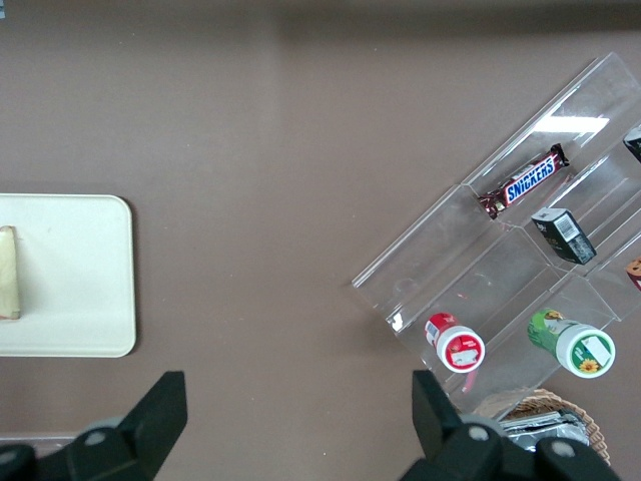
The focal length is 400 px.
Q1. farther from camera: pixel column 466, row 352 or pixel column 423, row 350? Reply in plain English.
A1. Probably pixel column 423, row 350.

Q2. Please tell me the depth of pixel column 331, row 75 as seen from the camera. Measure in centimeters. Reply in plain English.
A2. Depth: 58.9 centimeters.

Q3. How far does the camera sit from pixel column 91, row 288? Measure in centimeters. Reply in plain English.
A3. Close to 61.7 centimeters.

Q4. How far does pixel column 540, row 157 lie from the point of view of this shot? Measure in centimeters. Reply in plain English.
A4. Pixel column 540, row 157 sits about 56.6 centimeters away.

